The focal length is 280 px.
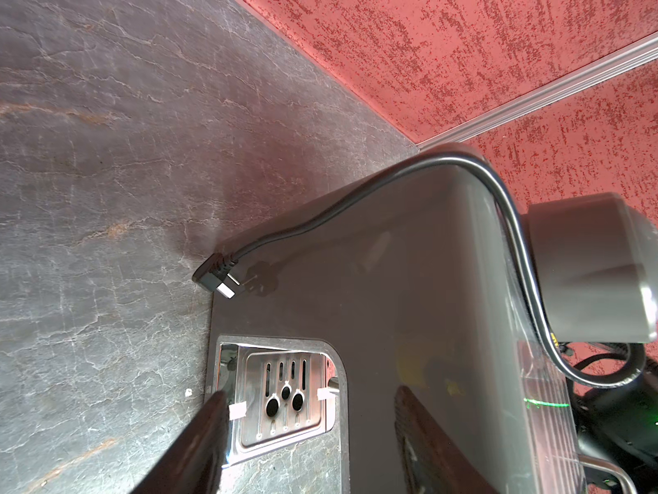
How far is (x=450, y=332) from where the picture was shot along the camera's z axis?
12.5 cm

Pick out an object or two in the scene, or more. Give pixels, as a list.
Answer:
- black cord [509, 222]

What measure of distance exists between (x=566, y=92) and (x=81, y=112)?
2.996ft

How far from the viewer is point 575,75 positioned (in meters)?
0.652

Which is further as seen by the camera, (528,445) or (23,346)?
(23,346)

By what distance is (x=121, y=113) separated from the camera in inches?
10.37

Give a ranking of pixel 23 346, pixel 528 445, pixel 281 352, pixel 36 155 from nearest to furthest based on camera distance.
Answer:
pixel 528 445
pixel 23 346
pixel 36 155
pixel 281 352

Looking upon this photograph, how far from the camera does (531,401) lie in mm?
124

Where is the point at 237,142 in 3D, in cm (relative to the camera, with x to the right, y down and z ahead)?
(-12.3, -13.0, 36.1)

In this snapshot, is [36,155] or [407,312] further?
[36,155]

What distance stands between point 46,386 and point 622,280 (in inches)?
14.06

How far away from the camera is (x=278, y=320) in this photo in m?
0.204

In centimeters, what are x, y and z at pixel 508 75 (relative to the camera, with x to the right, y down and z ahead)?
(39.7, -35.7, 64.1)

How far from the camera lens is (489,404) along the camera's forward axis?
11.4 cm

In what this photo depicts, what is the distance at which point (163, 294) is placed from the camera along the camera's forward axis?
0.266 metres

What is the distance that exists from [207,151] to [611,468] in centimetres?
50.2

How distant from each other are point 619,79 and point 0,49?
0.989 metres

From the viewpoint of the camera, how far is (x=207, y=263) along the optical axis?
9.39 inches
